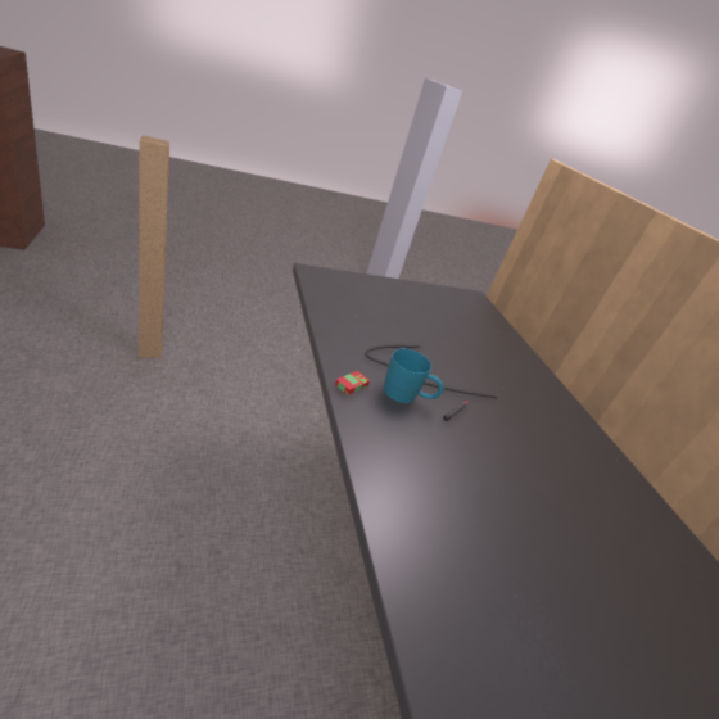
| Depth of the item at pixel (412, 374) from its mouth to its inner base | 77 mm |
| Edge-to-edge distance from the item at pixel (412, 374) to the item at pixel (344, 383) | 32 mm |
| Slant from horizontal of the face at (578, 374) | 90° |
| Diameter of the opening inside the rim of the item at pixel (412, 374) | 82 mm |
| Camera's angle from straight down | 57° |
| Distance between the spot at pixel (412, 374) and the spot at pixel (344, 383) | 138 mm |
